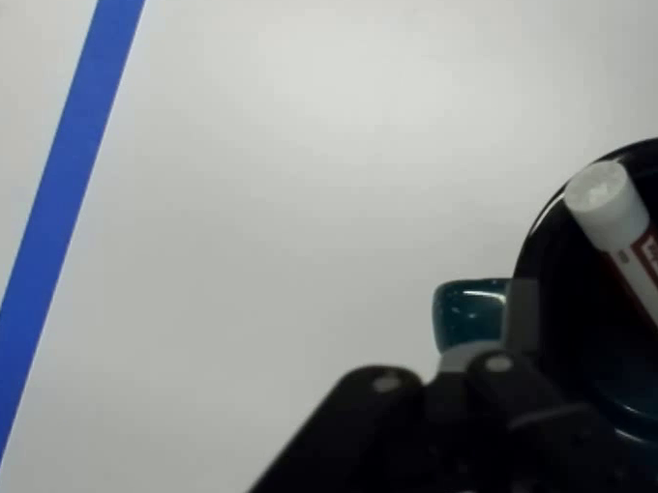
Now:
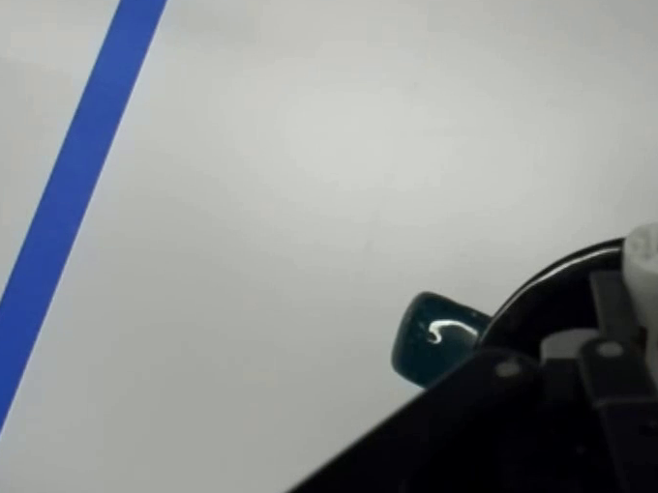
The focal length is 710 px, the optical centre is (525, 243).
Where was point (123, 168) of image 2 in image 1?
[136, 92]
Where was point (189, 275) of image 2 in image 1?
[206, 191]
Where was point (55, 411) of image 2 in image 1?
[89, 315]
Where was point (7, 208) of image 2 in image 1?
[27, 129]
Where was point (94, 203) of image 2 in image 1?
[111, 125]
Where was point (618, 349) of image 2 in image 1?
on the gripper
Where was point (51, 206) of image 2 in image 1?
[70, 128]
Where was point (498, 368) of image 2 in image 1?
on the gripper
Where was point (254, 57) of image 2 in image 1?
out of view
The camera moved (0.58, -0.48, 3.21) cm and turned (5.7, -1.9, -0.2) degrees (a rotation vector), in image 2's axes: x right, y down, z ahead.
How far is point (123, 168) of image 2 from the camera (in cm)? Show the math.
Match in image 1: (136, 92)
Lens distortion: small
With the camera's turn undone = (136, 92) rotated by (-5.7, 1.9, 0.2) degrees = (172, 165)
Disparity in x = 172 - 123 = 49 px
Pixels from centre = 172 - 525 = -353 px
Depth = (focal length * move right - pixels from centre * move ahead) / disparity = (710 * 0.58 - (-353) * 3.21) / 49 = (411.8 - (-1133.13)) / 49 = 1544.93 / 49 = 31.5 cm
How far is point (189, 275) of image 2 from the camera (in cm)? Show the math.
Match in image 1: (206, 191)
Lens distortion: small
With the camera's turn undone = (206, 191) rotated by (-5.7, 1.9, 0.2) degrees = (235, 261)
Disparity in x = 235 - 189 = 46 px
Pixels from centre = 235 - 525 = -290 px
Depth = (focal length * move right - pixels from centre * move ahead) / disparity = (710 * 0.58 - (-290) * 3.21) / 46 = (411.8 - (-930.9)) / 46 = 1342.7 / 46 = 29.2 cm
